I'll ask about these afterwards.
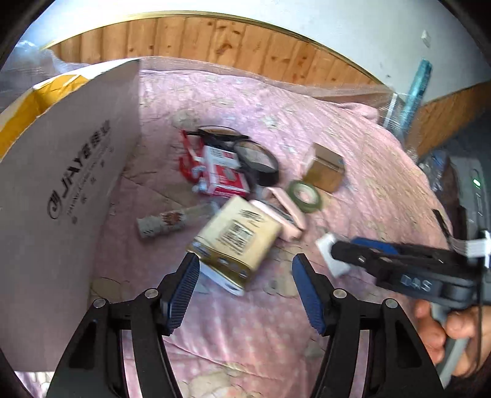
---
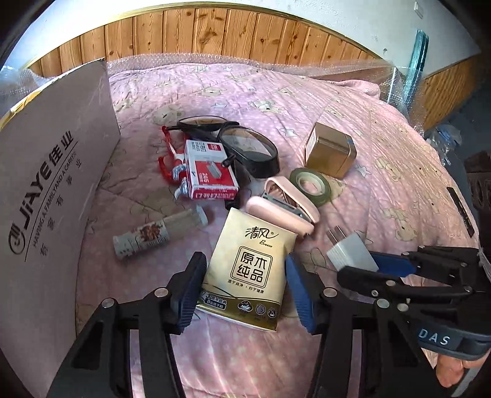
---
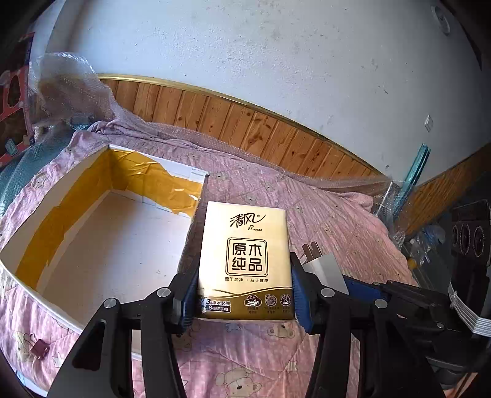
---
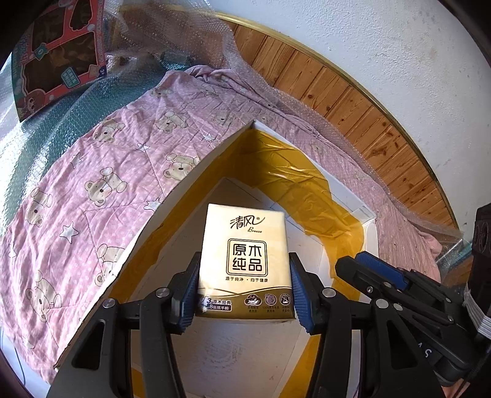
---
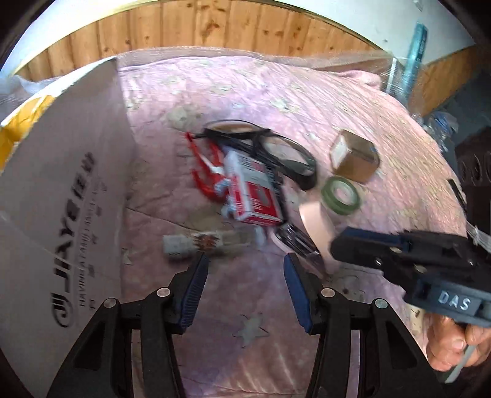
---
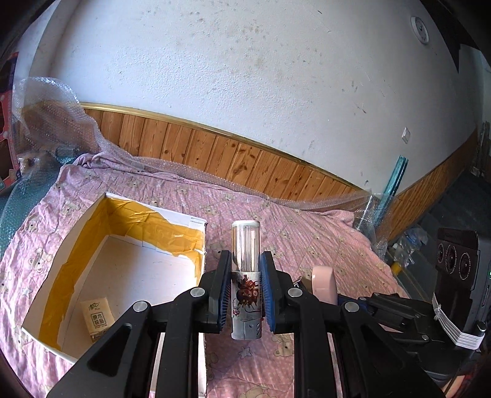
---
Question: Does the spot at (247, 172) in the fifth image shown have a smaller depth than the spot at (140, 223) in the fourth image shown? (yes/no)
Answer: yes

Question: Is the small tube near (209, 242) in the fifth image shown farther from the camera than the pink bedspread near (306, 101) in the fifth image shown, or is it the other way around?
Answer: the pink bedspread

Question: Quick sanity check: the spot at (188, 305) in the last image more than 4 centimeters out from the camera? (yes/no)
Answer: yes

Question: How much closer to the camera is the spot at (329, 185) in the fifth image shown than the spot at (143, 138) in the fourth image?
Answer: 8.6 centimeters

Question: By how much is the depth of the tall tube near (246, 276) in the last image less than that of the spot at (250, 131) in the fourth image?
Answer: 11.3 centimeters

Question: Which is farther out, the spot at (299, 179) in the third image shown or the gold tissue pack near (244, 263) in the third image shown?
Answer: the spot at (299, 179) in the third image shown

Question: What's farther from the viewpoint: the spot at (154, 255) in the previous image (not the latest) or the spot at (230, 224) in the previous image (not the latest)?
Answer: the spot at (230, 224) in the previous image (not the latest)

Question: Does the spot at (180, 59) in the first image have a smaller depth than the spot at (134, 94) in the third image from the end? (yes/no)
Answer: no

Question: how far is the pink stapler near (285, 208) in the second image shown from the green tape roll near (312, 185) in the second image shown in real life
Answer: 6.8 centimeters

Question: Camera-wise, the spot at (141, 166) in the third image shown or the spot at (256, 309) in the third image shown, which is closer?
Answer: the spot at (256, 309) in the third image shown

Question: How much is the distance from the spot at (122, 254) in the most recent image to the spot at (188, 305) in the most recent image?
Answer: 36.6 centimeters

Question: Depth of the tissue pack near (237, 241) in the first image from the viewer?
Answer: 14.9 centimeters

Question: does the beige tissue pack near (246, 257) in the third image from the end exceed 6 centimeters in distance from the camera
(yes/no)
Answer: yes

